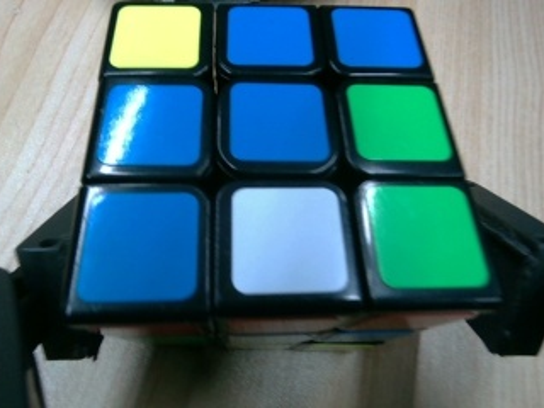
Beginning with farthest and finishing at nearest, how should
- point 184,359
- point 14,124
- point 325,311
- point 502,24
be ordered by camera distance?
point 502,24 > point 14,124 > point 184,359 > point 325,311

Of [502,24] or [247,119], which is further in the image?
[502,24]

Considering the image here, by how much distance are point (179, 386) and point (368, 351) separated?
4.9 cm

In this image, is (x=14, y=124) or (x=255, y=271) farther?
(x=14, y=124)

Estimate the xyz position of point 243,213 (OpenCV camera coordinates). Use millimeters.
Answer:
(-4, 1, 55)

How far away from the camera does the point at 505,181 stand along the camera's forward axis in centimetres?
12.6

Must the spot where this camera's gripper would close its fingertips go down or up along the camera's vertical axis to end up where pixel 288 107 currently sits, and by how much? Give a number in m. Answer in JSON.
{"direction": "up", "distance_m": 0.019}

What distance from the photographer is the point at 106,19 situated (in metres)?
0.141

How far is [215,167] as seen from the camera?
6.0cm

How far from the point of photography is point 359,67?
0.070 m

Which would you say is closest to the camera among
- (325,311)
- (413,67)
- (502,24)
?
(325,311)

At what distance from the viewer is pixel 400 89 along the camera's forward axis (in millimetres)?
68

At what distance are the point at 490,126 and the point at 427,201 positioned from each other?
0.098m

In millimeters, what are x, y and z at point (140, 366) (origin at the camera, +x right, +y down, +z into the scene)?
(-33, 41, 91)

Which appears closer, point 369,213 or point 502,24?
point 369,213

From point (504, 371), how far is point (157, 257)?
9.7 centimetres

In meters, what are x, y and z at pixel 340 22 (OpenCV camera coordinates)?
(0.014, -0.037, 0.075)

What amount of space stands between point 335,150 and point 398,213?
14 millimetres

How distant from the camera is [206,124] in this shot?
0.062m

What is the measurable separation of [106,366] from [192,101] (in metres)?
0.070

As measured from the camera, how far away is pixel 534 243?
0.064 m

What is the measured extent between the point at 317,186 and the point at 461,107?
106 mm

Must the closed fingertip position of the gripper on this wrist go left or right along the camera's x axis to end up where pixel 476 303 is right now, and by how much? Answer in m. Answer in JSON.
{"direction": "right", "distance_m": 0.024}

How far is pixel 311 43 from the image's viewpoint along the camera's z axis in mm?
72

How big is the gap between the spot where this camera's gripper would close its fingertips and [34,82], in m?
0.099

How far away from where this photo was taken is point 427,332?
10.1 centimetres

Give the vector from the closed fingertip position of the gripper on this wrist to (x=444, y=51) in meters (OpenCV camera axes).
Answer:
(0.064, -0.063, 0.038)
